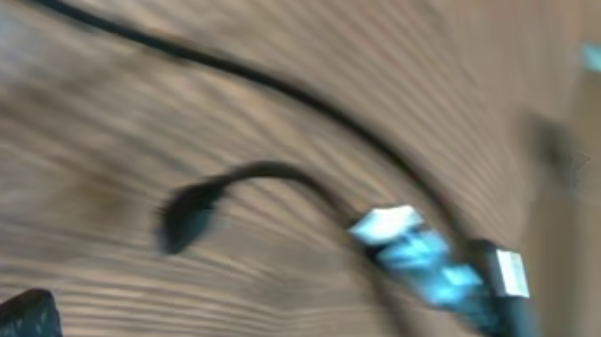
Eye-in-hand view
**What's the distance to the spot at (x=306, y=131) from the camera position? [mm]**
284 mm

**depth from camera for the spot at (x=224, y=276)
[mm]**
269 mm

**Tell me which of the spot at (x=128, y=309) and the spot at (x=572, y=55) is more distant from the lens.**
the spot at (x=572, y=55)

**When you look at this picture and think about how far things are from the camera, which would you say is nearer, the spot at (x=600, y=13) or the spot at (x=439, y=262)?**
the spot at (x=439, y=262)

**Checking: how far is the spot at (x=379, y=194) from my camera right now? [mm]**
383 mm

